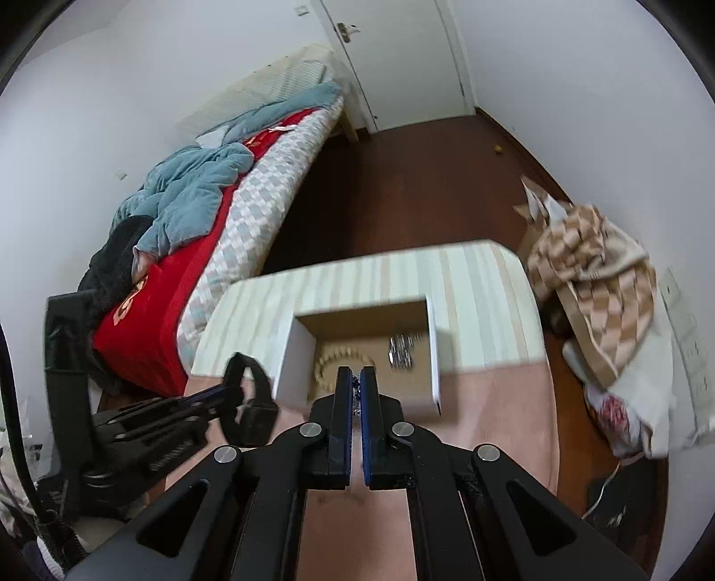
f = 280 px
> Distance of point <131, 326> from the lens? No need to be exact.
56 cm
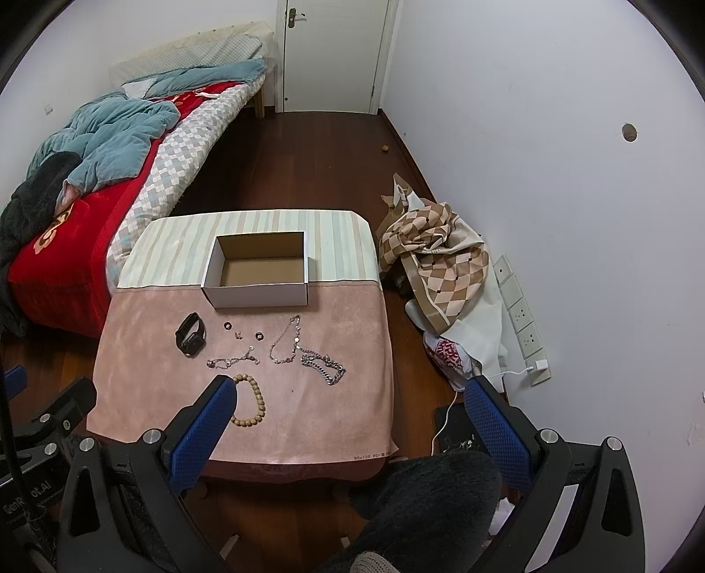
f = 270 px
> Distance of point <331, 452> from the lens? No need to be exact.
36 cm
